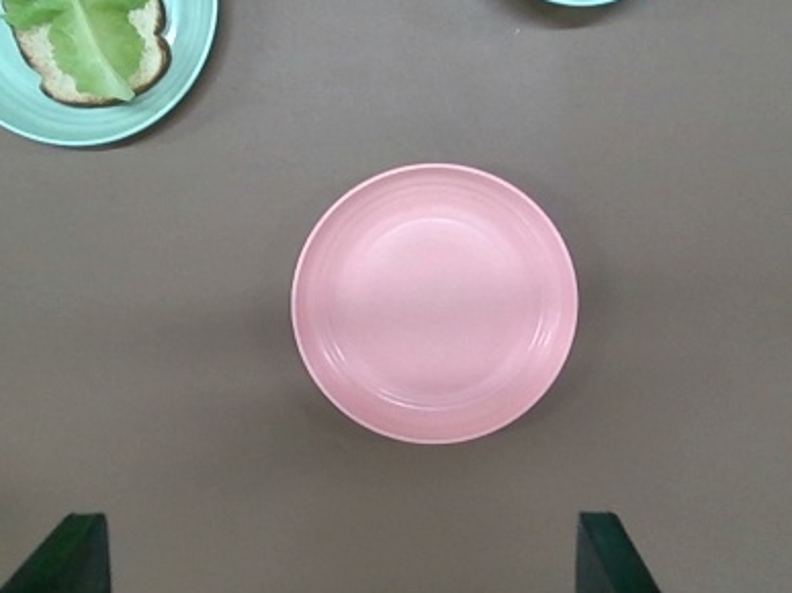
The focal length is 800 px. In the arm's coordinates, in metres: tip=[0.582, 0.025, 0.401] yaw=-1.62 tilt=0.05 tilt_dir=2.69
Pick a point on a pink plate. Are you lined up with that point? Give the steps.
Pink plate: at (436, 303)
Spot straight below the gripper: (392, 242)
Gap right in the image ≈ 0.031 m
Gap up in the image ≈ -0.045 m
Image right, in the arm's axes = (cos(yaw), sin(yaw)) = (cos(-1.62), sin(-1.62)) = (-0.049, -0.999)
Image up, in the arm's axes = (-sin(yaw), cos(yaw)) = (0.999, -0.049)
Move = gap right × image right + gap up × image up = 0.031 × (-0.049, -0.999) + (-0.045) × (0.999, -0.049) = (-0.046, -0.029) m
Target = tip + move = (0.582, 0.025) + (-0.046, -0.029) = (0.536, -0.004) m
Distance to move = √((-0.046)² + (-0.029)²) = 0.054 m
Lined up (within 0.02 m)? 0.054 ≥ 0.02, so no
